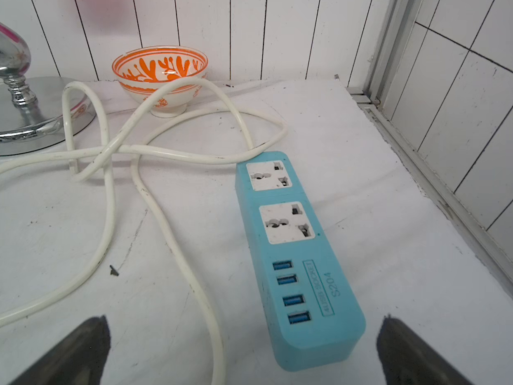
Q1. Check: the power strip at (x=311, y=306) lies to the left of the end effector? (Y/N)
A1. N

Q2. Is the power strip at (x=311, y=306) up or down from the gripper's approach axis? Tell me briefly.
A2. The gripper should go down.

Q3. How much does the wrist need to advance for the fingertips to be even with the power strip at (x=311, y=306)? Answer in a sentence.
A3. The gripper's remaining advance to be level with the power strip at (x=311, y=306) is 4.3 cm.

